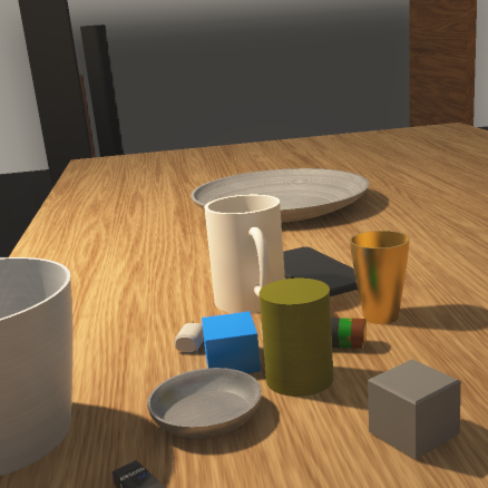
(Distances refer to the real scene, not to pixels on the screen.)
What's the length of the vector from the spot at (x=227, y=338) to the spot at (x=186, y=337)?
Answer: 6.4cm.
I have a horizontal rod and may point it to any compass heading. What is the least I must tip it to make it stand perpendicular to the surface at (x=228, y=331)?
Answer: 89 degrees.
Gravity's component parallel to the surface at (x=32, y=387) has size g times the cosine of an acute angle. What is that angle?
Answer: 10 degrees.
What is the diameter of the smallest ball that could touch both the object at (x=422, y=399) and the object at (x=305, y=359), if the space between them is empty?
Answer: 6.6cm.
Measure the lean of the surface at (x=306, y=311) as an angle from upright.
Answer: 0 degrees.
